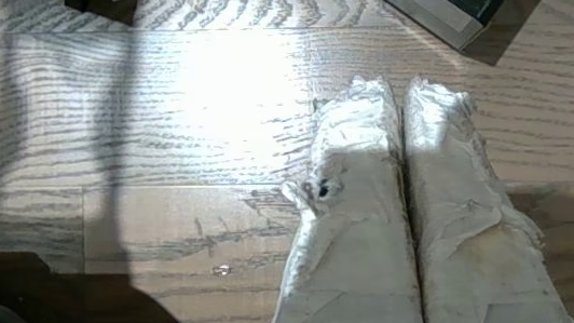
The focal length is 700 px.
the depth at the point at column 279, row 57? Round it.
0.58 meters
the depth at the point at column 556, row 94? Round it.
0.55 meters
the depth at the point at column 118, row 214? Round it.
0.60 meters
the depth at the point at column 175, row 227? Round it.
0.60 meters
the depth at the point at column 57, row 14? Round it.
0.60 meters
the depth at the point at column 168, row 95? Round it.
0.59 meters
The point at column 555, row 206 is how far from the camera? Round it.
0.56 meters
